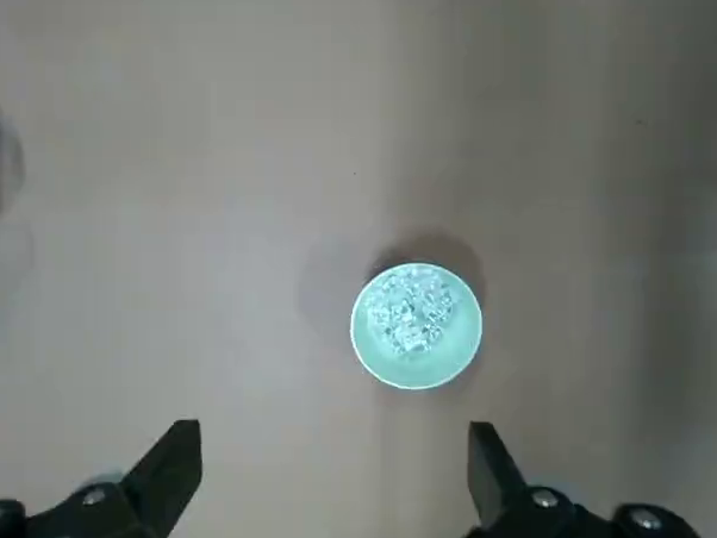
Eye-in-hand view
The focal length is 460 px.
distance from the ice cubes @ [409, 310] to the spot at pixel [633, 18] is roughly 0.374 m
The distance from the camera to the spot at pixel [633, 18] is 0.466 m.
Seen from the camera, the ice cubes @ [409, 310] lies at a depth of 0.508 m.
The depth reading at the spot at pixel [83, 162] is 0.506 m.
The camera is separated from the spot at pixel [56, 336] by 0.539 m.
